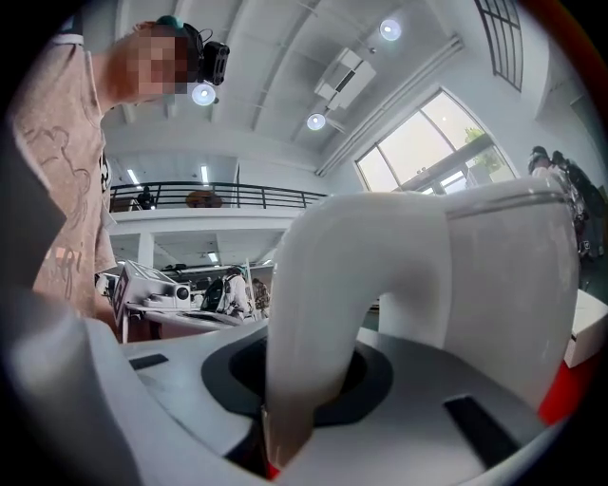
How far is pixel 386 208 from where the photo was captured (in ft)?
0.178

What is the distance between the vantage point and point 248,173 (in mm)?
3294

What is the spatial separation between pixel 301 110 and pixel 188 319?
451.0 cm

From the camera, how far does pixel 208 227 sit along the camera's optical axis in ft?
7.669

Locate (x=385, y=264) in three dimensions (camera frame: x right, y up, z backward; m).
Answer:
(0.034, -0.010, -0.055)

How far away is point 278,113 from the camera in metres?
2.950

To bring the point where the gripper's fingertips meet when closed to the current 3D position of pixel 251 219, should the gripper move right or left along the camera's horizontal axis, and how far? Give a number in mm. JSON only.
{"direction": "left", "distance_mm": 1078}

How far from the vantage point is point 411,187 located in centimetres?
252.9

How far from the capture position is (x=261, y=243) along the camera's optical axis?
376.4 centimetres

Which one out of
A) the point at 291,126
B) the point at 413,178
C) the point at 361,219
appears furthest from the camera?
the point at 291,126

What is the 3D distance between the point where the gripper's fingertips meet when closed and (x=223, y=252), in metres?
4.283

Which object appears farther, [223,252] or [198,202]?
[223,252]

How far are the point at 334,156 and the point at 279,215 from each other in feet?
7.678

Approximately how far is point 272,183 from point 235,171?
1362 millimetres

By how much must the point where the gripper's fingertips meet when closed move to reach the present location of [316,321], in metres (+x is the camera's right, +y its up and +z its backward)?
(0.012, 0.021, 0.054)

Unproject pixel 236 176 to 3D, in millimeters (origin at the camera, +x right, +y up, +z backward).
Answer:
(-1942, 1852, -3623)

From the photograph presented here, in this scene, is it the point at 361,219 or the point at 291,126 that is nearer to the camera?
the point at 361,219

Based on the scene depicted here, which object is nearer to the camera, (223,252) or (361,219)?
(361,219)

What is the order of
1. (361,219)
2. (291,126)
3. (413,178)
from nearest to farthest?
(361,219)
(413,178)
(291,126)

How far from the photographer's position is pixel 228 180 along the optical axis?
4.025 metres

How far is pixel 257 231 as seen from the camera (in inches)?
116.19

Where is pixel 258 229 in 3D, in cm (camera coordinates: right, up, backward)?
(-94.4, 25.0, -286.5)

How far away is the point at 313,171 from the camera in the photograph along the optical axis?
4167 millimetres

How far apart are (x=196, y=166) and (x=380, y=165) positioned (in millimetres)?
5029

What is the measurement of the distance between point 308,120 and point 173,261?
4.924 meters

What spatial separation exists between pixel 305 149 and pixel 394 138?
2640mm

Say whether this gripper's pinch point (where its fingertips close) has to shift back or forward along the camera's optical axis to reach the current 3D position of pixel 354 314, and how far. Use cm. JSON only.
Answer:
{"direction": "back", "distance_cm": 5.1}
